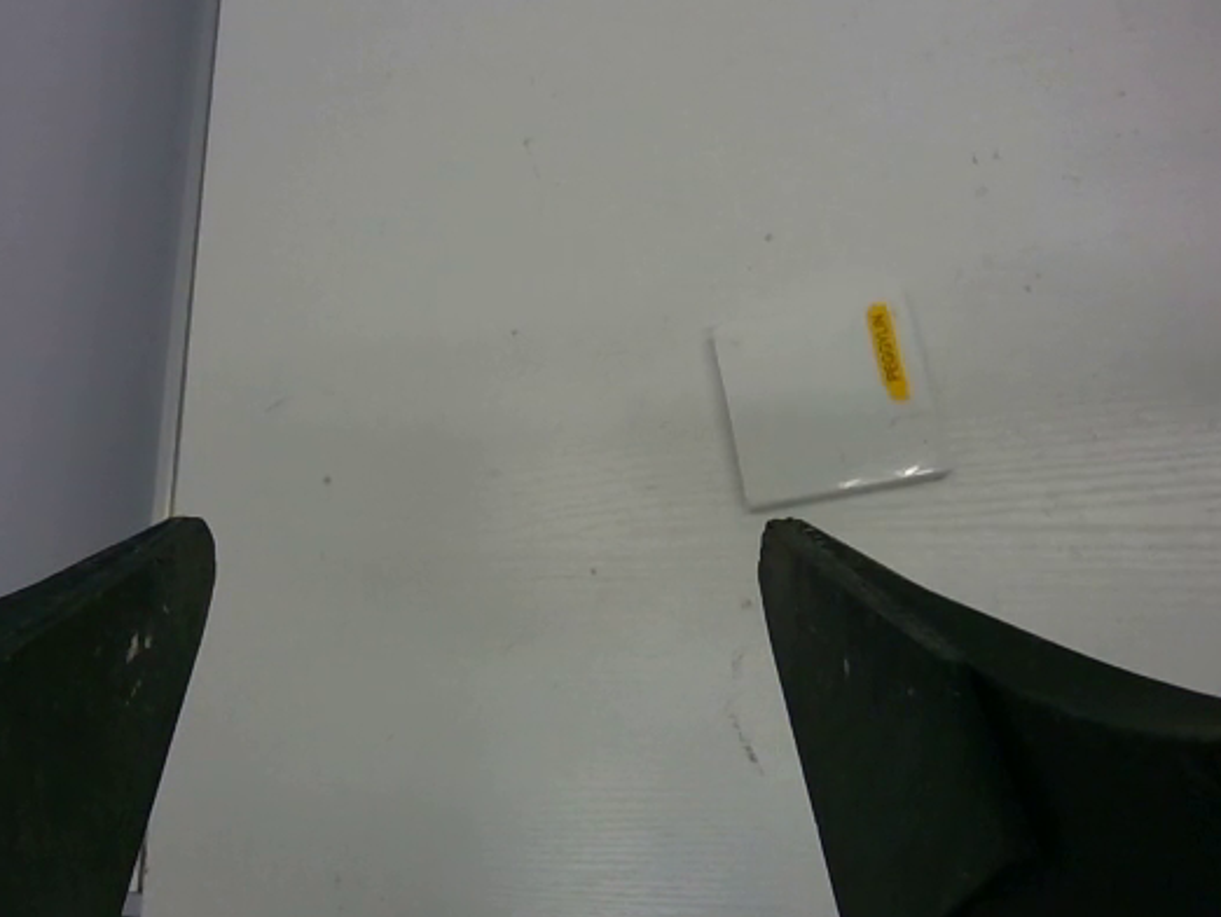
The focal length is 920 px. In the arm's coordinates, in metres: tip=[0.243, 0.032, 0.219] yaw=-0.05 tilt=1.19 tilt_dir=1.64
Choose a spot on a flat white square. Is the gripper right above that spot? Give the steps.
Flat white square: pixel (829, 412)
Where the gripper would land: (665, 633)
Error right in the image ≈ 0.068 m
Error up in the image ≈ 0.080 m
Image right, in the arm's axes = (cos(yaw), sin(yaw)) = (cos(-0.05), sin(-0.05)) = (0.999, -0.050)
Image up, in the arm's axes = (-sin(yaw), cos(yaw)) = (0.050, 0.999)
Move = error right × image right + error up × image up = 0.068 × (0.999, -0.050) + 0.080 × (0.050, 0.999) = (0.072, 0.077) m
New position = tip + move = (0.243, 0.032) + (0.072, 0.077) = (0.315, 0.109) m
Length of the move = √(0.072² + 0.077²) = 0.105 m
Lined up (within 0.02 m)? 0.105 ≥ 0.02, so no
